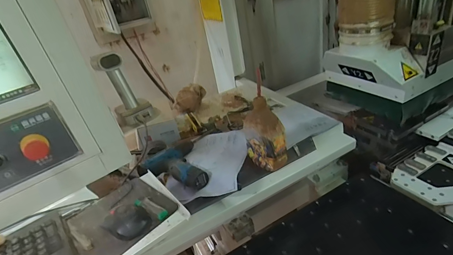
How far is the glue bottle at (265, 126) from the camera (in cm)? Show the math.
Opposite edges: (257, 67), (277, 169)
Actual size ≈ 26.7 cm
Size in the image = √((277 - 257)² + (169 - 67)²) = 104 px
Focal length ≈ 290 px
Depth = focal length · actual size / size in the image = 290 · 26.7 / 104 = 74.5 cm
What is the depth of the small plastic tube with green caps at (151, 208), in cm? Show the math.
Opposite edges: (137, 199), (166, 218)
Actual size ≈ 6.9 cm
Size in the image = √((166 - 137)² + (218 - 199)²) = 35 px
Depth = focal length · actual size / size in the image = 290 · 6.9 / 35 = 57.2 cm
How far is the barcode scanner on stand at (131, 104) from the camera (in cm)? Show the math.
Opposite edges: (105, 53), (140, 124)
Actual size ≈ 19.5 cm
Size in the image = √((140 - 105)² + (124 - 53)²) = 79 px
Depth = focal length · actual size / size in the image = 290 · 19.5 / 79 = 71.6 cm
